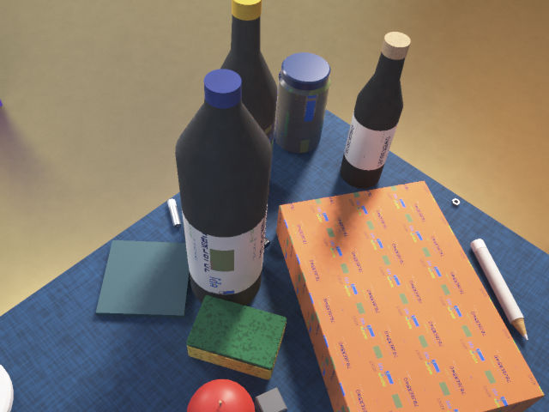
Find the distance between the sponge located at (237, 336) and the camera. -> 59.1 cm
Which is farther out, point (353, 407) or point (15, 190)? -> Point (15, 190)
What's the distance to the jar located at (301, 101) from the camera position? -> 73.1 cm
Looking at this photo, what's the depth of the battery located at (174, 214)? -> 71.9 cm
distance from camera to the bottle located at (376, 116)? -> 67.3 cm
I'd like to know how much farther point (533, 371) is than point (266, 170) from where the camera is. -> 13.9 cm
